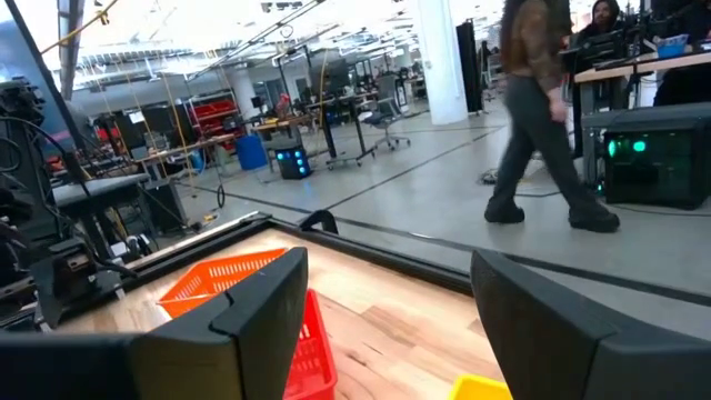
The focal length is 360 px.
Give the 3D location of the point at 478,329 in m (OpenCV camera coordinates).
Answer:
(0.124, 0.130, 0.366)

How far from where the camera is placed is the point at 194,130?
16.229ft

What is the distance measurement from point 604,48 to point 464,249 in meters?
1.840

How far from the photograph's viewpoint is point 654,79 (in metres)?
2.627

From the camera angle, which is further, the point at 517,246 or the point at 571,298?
the point at 517,246

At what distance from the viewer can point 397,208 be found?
336.9 cm

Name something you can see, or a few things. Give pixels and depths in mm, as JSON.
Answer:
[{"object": "person", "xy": [546, 111], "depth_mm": 2058}]

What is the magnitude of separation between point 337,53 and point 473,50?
6.668ft

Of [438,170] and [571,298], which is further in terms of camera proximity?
[438,170]

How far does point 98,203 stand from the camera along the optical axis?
1122 millimetres

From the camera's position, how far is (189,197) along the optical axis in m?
4.876

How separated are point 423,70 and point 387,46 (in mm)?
753

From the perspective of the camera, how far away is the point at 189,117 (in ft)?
16.158

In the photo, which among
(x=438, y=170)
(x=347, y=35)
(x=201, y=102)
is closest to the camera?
(x=438, y=170)

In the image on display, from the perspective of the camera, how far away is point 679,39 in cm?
223.5

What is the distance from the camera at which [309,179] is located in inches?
198.08

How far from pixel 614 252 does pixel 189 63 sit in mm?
5237

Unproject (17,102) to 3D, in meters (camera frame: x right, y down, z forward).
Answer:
(-0.551, -0.161, 0.581)
